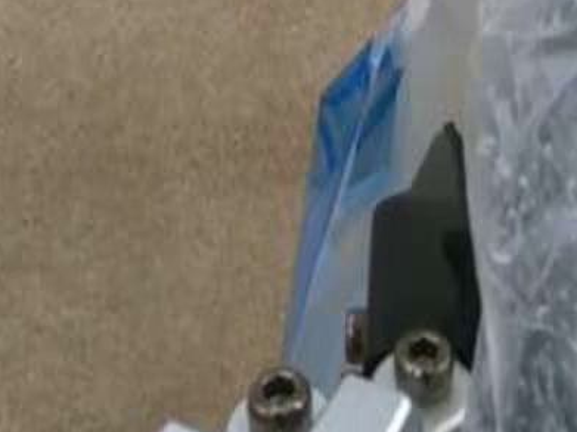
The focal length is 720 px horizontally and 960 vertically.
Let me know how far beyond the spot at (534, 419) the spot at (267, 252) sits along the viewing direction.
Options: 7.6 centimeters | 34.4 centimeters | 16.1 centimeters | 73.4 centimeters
34.4 centimeters

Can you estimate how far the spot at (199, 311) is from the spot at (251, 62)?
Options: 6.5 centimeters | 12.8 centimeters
12.8 centimeters

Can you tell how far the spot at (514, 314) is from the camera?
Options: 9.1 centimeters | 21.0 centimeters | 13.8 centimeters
9.1 centimeters

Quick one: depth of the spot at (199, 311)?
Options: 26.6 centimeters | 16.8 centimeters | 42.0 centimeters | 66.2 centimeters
42.0 centimeters

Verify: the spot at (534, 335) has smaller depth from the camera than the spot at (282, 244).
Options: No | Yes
Yes

